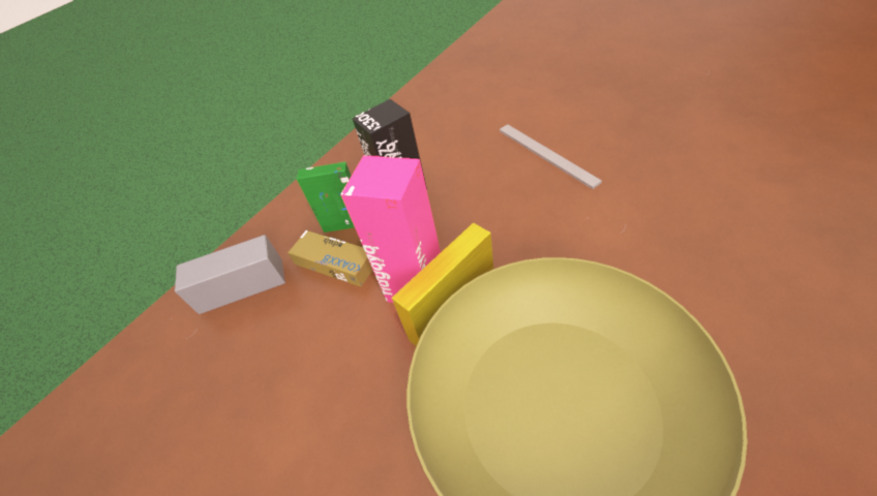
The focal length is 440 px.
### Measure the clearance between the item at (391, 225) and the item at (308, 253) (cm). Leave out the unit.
2.2

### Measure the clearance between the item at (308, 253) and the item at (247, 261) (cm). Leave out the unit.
1.1

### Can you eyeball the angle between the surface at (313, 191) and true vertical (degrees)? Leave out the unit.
0

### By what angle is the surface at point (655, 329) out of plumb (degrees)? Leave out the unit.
44

